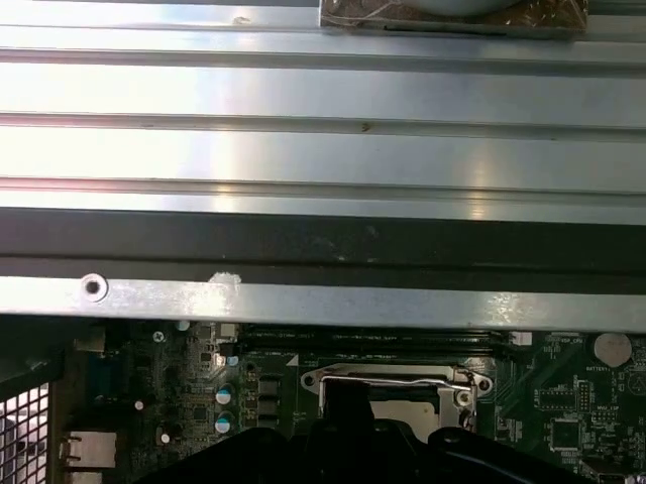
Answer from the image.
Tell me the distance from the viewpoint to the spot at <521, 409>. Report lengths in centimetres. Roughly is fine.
21 cm
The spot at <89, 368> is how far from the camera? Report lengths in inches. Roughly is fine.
8 in
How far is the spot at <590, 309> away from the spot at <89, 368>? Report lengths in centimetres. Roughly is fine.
22 cm
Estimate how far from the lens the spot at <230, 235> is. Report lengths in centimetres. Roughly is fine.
7 cm
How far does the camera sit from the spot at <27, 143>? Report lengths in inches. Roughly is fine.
10 in
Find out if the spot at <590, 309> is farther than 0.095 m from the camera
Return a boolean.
false
